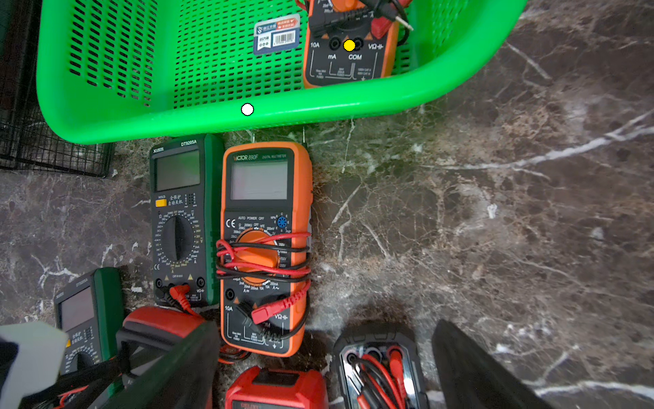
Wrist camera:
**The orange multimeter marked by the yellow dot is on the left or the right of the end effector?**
Right

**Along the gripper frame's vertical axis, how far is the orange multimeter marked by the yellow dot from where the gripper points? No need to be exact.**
Up 11 cm

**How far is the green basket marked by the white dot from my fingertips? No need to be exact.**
12 cm

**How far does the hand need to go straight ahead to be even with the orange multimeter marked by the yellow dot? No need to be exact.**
16 cm

